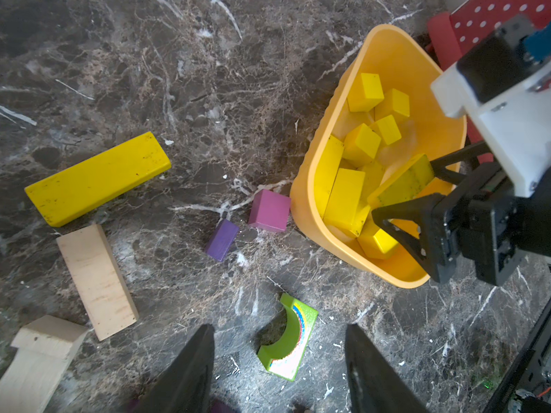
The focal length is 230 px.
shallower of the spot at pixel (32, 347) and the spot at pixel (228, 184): spot at pixel (32, 347)
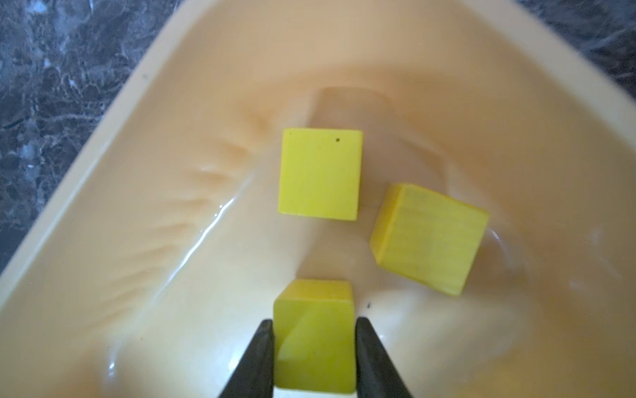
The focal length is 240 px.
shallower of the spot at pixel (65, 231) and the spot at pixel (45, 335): spot at pixel (65, 231)
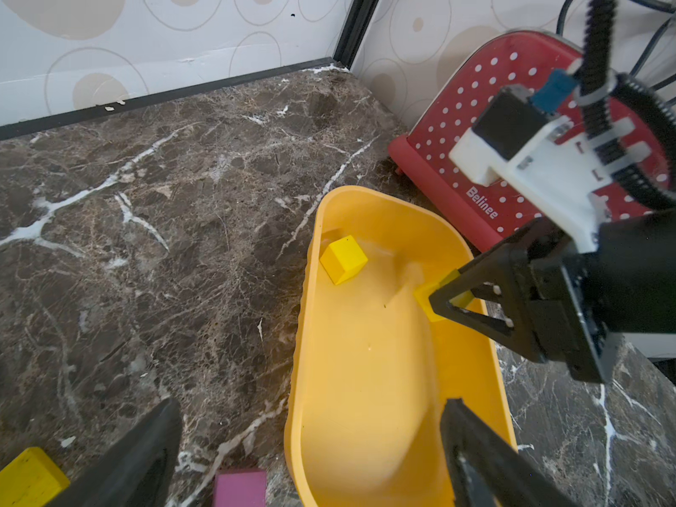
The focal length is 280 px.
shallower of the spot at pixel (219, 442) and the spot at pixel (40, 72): spot at pixel (219, 442)
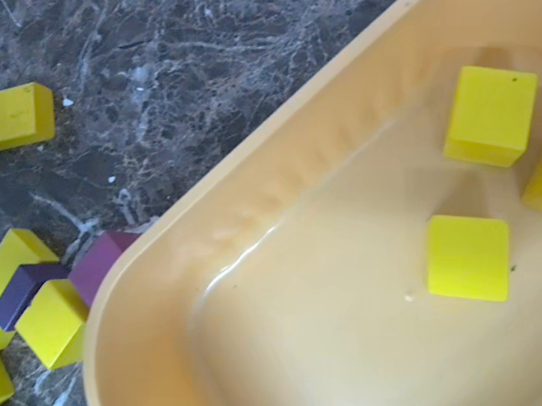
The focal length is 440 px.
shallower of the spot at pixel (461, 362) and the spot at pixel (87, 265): spot at pixel (461, 362)
